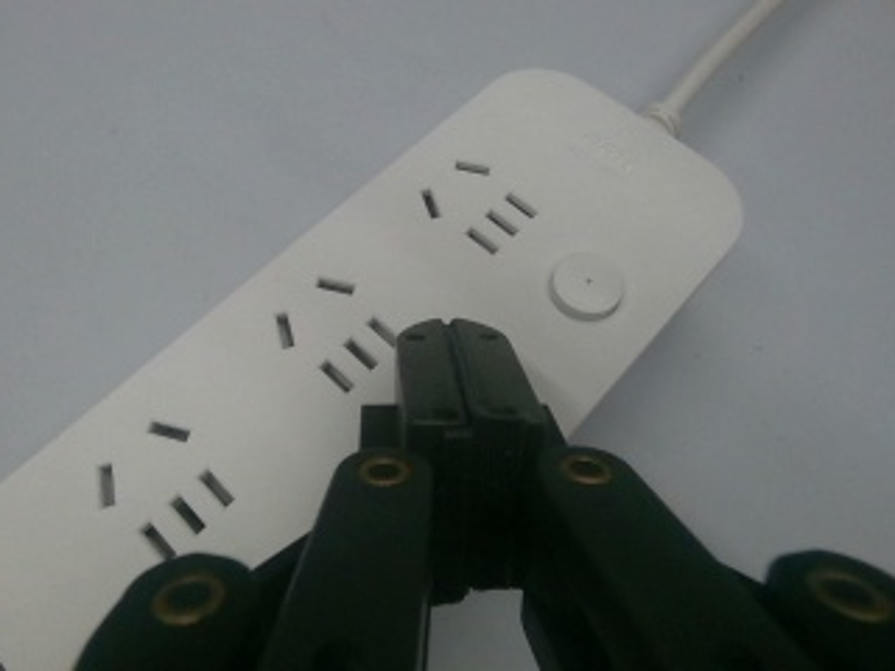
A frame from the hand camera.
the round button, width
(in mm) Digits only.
14
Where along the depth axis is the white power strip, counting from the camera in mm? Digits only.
129
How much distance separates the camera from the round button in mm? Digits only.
122
